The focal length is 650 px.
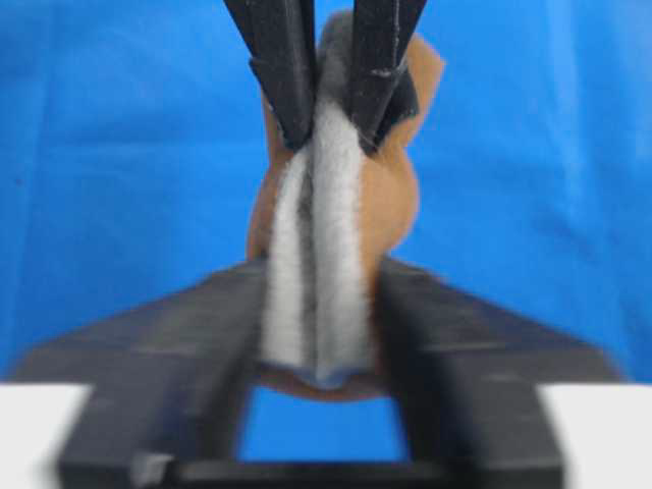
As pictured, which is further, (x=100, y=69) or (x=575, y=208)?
(x=100, y=69)

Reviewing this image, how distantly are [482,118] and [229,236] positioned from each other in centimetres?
13.2

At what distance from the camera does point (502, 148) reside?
0.302 m

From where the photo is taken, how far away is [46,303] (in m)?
0.302

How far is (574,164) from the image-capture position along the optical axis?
11.67 inches

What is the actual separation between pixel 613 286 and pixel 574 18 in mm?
136

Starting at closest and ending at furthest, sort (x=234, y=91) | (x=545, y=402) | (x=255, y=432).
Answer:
(x=545, y=402) < (x=255, y=432) < (x=234, y=91)

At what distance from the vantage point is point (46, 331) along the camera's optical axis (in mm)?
101

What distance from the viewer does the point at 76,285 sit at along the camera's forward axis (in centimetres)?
30.3

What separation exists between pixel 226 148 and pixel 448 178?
10.8cm

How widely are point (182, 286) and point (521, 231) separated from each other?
19.6cm

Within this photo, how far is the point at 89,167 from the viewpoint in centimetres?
32.1

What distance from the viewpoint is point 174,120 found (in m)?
0.325

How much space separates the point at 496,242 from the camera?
290mm

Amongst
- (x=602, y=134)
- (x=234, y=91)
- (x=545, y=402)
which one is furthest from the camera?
(x=234, y=91)

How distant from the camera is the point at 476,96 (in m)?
0.312

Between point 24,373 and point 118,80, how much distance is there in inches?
10.53

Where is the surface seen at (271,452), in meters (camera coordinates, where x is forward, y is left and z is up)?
(0.273, 0.018, -0.090)

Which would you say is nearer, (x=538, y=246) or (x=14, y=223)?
(x=538, y=246)

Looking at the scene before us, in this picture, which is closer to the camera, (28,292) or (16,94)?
(28,292)

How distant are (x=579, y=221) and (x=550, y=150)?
0.036m

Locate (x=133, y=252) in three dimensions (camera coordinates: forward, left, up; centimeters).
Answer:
(30.6, 8.5, -0.6)

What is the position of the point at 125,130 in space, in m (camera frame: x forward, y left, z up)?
(0.325, 0.095, 0.055)
